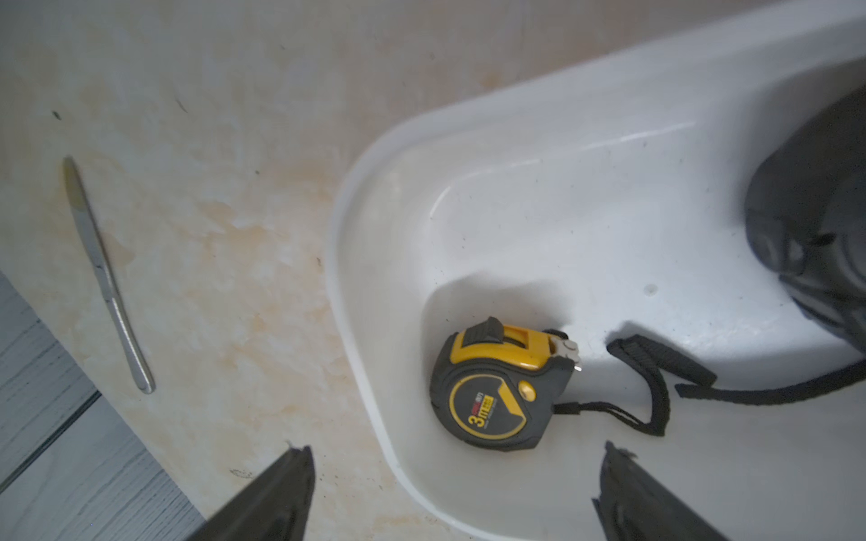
> Need to know: does aligning with the yellow-and-black tape measure @ (503, 369) require a leftward move of the jaws?
a. Yes
b. No
b
> gripper pushed 2 cm where it points... still short of the yellow-and-black tape measure @ (503, 369)?
a. Yes
b. No
a
